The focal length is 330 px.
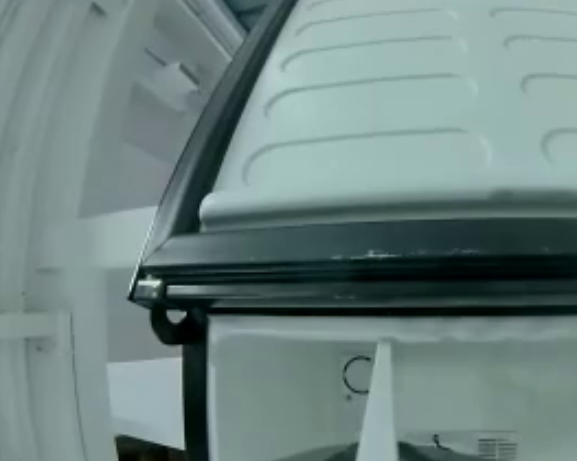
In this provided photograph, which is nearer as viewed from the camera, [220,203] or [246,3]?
[220,203]

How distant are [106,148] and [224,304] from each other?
1962 millimetres

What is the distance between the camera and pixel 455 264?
12.7 cm

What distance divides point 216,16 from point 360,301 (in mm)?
7340

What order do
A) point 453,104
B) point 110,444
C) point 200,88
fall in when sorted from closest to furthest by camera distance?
point 453,104
point 110,444
point 200,88

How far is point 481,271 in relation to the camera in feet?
0.407

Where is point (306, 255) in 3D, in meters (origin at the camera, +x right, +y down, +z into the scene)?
(0.008, 0.011, 0.154)

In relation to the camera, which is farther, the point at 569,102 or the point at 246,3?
the point at 246,3

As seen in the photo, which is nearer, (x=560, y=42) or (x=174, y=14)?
(x=560, y=42)

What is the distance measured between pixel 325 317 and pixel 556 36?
291 millimetres

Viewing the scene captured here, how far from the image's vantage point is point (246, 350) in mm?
238

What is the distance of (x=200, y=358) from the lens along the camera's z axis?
22.2 cm

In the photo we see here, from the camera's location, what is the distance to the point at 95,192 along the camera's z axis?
174.6 cm

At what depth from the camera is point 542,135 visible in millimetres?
156

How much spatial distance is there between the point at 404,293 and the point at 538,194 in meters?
0.078

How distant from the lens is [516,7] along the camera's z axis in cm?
24.1

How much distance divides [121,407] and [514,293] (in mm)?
2060

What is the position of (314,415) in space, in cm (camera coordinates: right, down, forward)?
(2.1, 19.4, 31.8)

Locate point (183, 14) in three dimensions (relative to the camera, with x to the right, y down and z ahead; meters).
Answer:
(-1.890, -3.618, 5.375)

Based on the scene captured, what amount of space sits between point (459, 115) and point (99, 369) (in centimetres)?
197.8

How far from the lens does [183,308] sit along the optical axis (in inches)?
8.27

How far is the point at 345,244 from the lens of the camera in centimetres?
14.9

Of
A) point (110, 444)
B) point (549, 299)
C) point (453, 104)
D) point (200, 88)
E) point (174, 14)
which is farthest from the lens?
point (200, 88)
